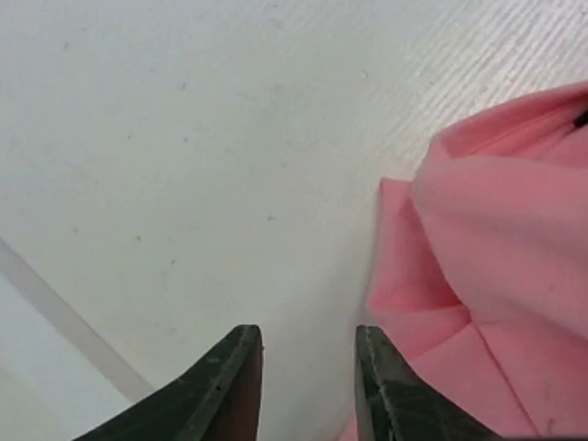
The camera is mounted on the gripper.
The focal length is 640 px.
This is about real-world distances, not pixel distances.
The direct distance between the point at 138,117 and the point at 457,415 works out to 208 millimeters.
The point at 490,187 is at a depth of 186 millimeters.
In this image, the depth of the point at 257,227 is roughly 255 millimeters.
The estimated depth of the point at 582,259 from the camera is 171 millimeters.
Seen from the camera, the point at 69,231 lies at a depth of 272 millimeters.
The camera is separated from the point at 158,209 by 264 millimeters.
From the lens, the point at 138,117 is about 265 millimeters away.
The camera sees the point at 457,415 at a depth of 88 millimeters.
